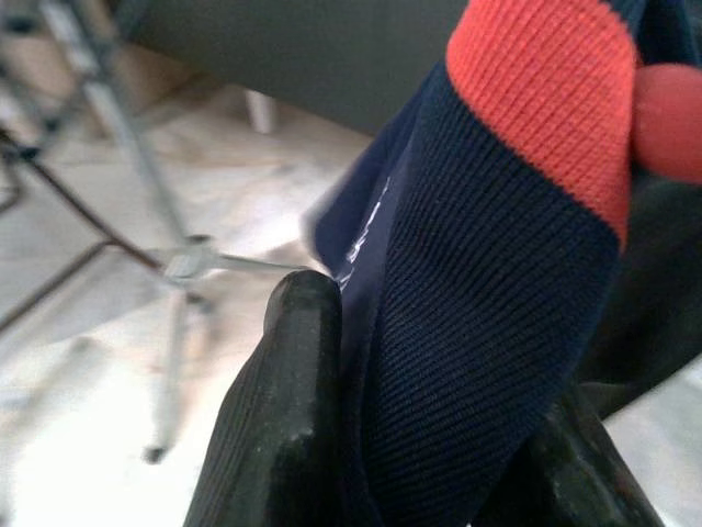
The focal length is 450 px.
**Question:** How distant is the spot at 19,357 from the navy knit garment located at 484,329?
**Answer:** 101.1 cm

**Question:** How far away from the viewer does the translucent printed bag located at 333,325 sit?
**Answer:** not visible

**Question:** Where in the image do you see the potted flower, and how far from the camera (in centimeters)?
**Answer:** potted flower not visible

